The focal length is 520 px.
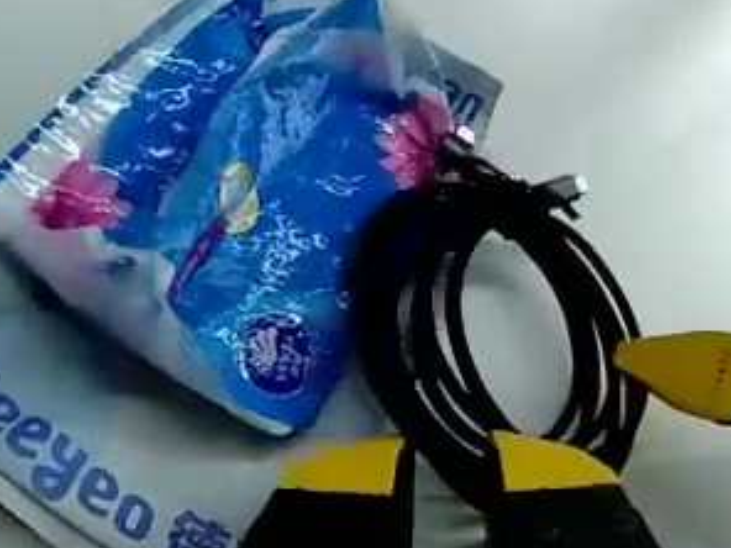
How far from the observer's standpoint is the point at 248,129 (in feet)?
0.452

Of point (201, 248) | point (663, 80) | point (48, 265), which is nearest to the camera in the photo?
point (48, 265)

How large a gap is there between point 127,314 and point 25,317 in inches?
1.48

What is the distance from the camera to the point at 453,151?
18.0cm

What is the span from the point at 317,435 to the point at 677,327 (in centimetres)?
18.8

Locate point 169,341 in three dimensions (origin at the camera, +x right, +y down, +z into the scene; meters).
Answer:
(-0.041, 0.015, 0.102)

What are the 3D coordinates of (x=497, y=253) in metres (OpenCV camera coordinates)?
(0.051, -0.008, 0.197)

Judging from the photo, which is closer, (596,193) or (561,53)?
(596,193)

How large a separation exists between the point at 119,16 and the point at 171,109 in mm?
75

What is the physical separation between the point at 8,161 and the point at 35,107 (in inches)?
1.75

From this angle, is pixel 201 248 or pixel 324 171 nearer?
pixel 201 248

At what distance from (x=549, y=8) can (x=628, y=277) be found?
0.220 meters

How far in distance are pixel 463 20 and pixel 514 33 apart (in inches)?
1.59

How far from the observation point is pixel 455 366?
0.524ft

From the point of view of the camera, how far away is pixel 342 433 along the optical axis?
0.446 feet

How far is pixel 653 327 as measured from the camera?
0.215 meters

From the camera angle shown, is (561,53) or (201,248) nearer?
(201,248)

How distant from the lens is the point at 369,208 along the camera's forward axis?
0.541 ft

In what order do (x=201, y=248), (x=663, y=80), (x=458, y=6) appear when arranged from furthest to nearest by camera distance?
(x=663, y=80) → (x=458, y=6) → (x=201, y=248)

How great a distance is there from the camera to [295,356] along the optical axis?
0.440 ft

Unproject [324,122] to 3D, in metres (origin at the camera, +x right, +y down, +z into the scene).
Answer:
(-0.014, -0.049, 0.166)

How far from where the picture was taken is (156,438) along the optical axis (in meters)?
0.116

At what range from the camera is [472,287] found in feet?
0.610
